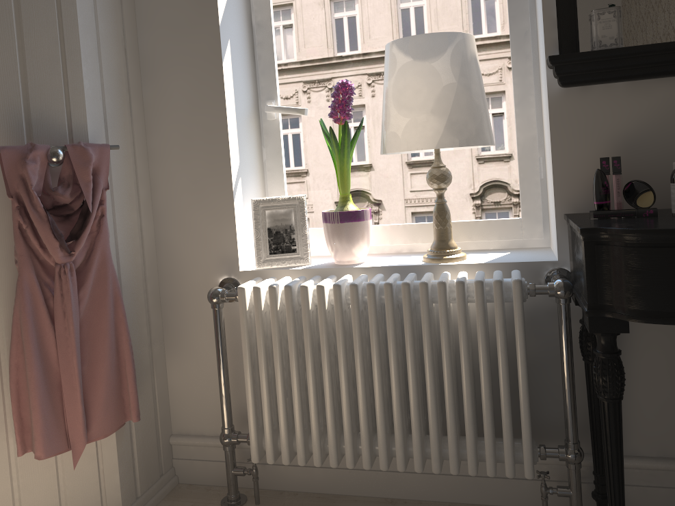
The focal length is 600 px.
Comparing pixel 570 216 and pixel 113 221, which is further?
pixel 113 221

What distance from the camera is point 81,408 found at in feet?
5.45

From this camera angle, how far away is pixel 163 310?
2012mm

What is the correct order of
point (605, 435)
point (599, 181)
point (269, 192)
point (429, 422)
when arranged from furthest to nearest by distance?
1. point (269, 192)
2. point (429, 422)
3. point (599, 181)
4. point (605, 435)

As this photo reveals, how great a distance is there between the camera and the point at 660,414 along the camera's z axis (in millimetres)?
1654

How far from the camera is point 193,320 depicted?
6.52ft

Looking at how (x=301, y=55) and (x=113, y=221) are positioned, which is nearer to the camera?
(x=113, y=221)

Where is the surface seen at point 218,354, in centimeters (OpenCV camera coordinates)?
(-36, 30, 186)

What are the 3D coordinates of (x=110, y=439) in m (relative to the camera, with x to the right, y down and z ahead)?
(-0.64, 0.52, 1.77)

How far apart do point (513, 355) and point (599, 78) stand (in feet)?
2.59

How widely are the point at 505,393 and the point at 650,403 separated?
1.36 ft

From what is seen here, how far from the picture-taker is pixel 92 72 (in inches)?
66.2

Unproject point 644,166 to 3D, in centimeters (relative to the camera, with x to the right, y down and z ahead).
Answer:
(81, -23, 157)

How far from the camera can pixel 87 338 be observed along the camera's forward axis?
1.70m

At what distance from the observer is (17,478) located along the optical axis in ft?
5.48

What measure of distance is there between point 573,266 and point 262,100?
1152 mm

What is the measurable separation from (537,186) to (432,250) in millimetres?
402

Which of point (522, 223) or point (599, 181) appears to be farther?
point (522, 223)

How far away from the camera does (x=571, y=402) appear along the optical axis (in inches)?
63.1

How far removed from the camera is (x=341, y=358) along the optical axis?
1.69 metres

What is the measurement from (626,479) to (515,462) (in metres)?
0.32

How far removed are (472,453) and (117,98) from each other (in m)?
1.43

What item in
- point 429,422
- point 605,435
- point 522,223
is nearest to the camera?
point 605,435
